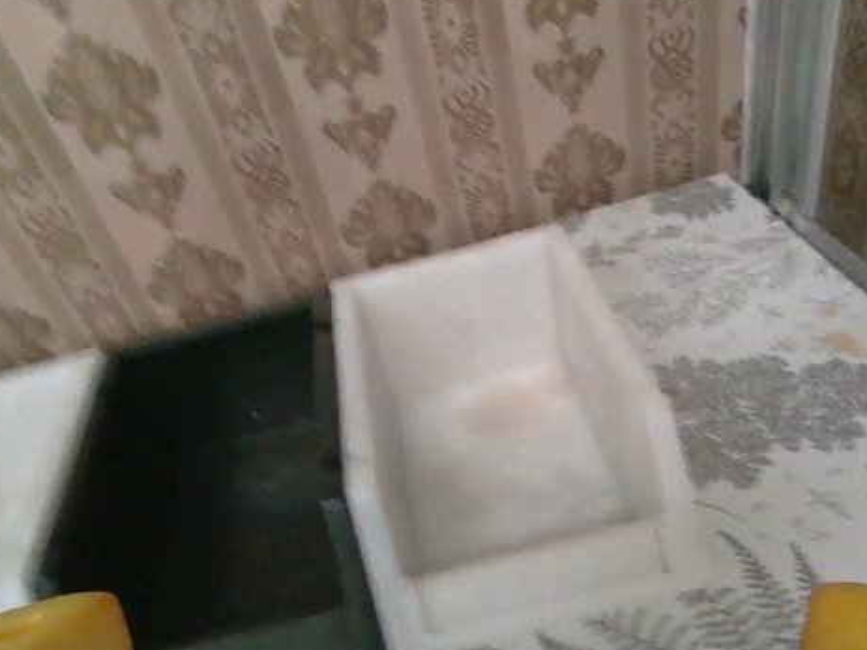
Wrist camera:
Which image direction, right or left, takes a centred tool away from the black bin at (199,480)?
Right
Facing the same way as the lens, would the black bin at (199,480) be off to your right or left?
Left
